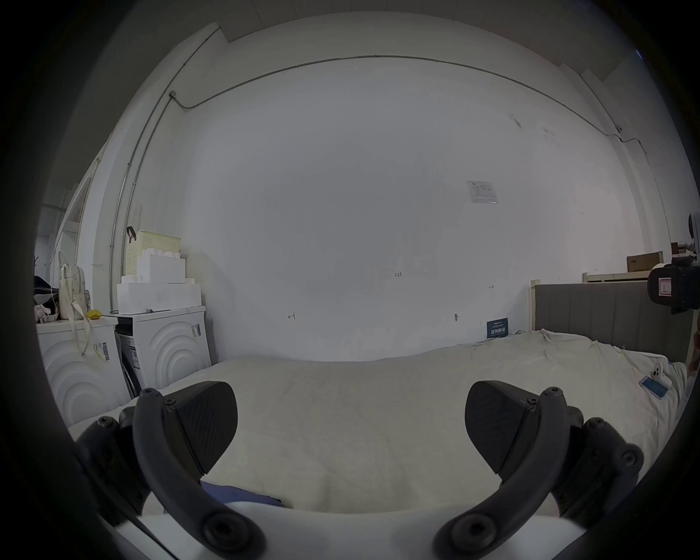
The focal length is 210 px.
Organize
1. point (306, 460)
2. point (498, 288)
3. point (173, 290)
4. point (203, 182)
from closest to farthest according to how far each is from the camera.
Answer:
point (306, 460), point (173, 290), point (498, 288), point (203, 182)

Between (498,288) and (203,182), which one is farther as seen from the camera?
(203,182)

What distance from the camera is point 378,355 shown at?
3.768 ft

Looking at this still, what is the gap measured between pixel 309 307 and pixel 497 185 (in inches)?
60.33

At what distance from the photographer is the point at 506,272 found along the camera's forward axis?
1111 mm

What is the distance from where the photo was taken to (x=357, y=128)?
47.40 inches

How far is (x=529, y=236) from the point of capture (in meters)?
1.098

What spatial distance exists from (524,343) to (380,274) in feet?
3.037

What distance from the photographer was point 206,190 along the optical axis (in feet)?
4.209

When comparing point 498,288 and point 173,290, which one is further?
point 498,288

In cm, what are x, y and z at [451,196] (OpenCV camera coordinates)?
(64.7, -54.0, 115.2)

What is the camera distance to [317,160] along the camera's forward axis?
47.93 inches

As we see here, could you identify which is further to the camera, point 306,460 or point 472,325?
point 472,325

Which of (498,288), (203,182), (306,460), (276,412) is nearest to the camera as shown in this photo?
(306,460)

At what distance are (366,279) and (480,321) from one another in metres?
0.768

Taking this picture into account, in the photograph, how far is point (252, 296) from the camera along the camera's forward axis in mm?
1227

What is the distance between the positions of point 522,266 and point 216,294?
2.128m

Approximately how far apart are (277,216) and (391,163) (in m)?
0.807

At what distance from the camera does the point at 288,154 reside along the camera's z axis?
48.59 inches

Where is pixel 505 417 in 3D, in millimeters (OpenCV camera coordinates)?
(58, 52, 52)

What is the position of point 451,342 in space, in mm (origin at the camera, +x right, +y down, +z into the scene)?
(613, 377, 1122)

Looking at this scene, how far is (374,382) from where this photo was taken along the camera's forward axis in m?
0.787

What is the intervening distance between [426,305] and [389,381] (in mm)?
534
